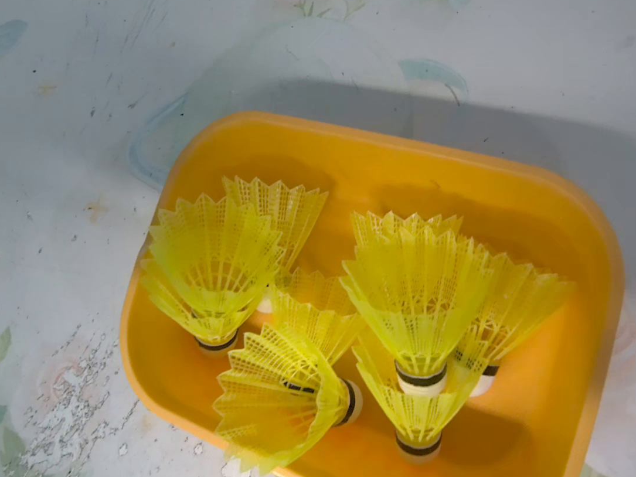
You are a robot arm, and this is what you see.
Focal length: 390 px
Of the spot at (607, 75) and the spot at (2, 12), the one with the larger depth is the spot at (2, 12).
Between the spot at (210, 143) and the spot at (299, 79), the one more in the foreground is the spot at (210, 143).
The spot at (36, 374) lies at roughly 14.1 inches from the camera.
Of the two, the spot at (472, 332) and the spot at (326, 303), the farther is the spot at (326, 303).
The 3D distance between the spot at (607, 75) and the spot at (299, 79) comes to 8.6 inches.
